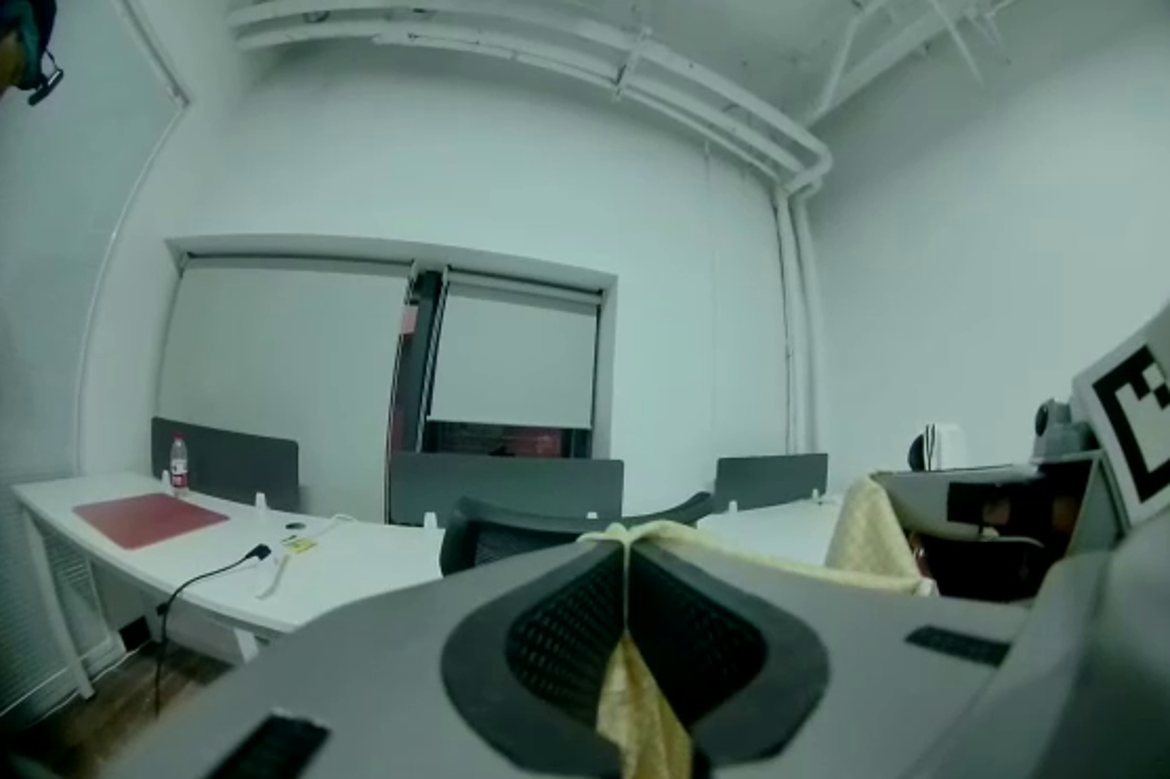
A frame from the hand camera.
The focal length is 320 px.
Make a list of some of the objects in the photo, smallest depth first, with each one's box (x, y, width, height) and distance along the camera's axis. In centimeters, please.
dark grey desk divider: [389, 454, 235, 73]; 89.1 cm
dark grey desk divider: [714, 454, 114, 58]; 133.2 cm

